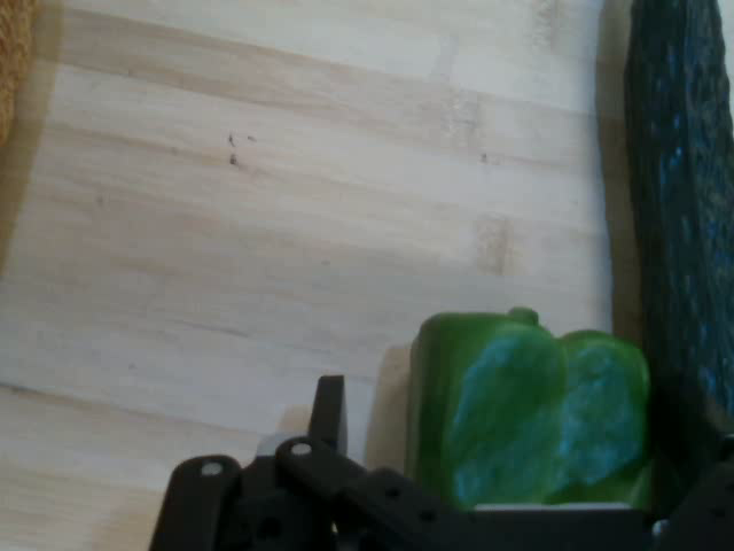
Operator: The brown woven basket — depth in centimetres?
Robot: 23.5 cm
